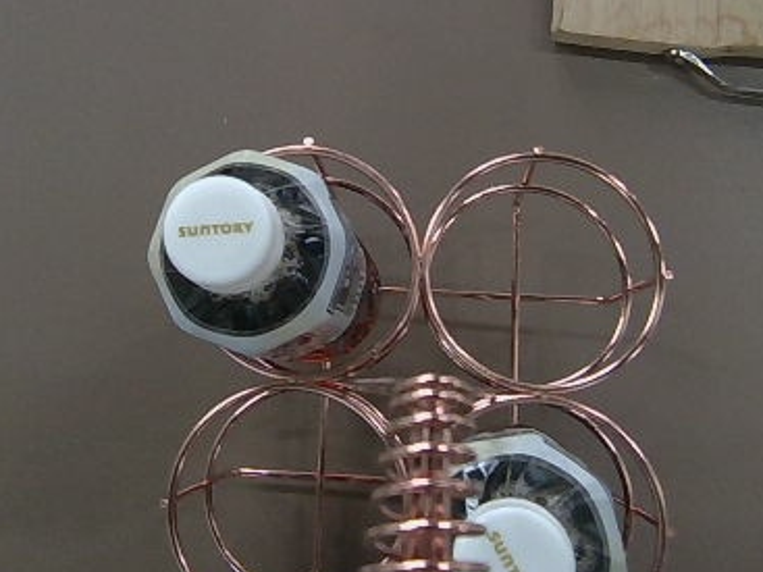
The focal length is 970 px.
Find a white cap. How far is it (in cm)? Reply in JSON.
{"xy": [223, 227], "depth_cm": 29.7}
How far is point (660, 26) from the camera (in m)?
0.52
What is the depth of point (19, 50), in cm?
51.1
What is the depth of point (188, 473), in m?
0.47
